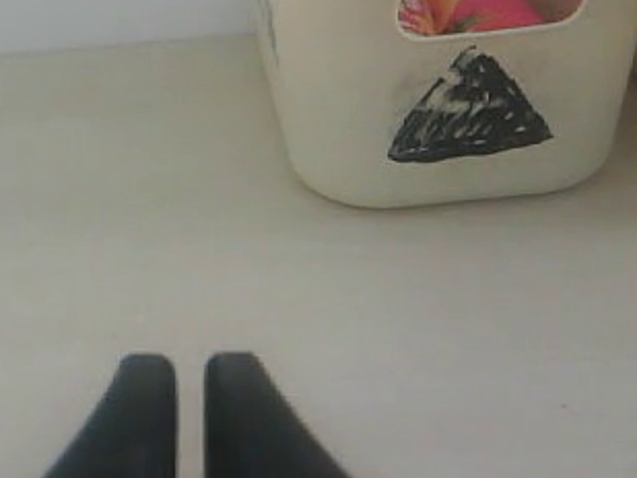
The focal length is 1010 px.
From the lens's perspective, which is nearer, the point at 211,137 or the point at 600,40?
the point at 600,40

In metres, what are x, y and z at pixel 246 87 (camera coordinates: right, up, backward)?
(-0.043, 0.092, -0.609)

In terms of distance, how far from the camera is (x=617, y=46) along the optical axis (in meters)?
0.458

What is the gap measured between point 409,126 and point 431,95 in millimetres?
18

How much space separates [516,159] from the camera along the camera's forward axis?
47.9 cm

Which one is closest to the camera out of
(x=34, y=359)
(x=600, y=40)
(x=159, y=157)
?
(x=34, y=359)

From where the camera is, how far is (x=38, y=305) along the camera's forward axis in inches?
17.22

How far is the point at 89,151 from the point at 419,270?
0.203 meters

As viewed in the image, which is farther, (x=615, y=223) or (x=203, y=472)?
(x=615, y=223)

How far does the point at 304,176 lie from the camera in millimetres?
500

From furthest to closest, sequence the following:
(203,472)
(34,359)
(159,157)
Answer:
(159,157) → (34,359) → (203,472)

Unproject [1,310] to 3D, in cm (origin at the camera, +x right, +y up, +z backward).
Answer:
(-13.9, -3.2, -43.6)

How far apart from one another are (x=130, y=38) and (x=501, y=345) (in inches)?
14.36

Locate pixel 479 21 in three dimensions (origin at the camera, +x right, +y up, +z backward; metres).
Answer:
(0.078, 0.107, -0.507)

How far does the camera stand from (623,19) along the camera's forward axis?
1.474ft

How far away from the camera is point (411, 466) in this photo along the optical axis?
1.194 ft

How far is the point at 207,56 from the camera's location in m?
0.646

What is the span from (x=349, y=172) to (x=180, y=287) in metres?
0.097

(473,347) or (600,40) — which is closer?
(473,347)

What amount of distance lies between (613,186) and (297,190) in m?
0.150

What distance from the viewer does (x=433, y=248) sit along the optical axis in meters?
0.470

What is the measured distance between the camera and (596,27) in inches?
17.47

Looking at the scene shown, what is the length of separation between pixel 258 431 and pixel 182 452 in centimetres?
1.2
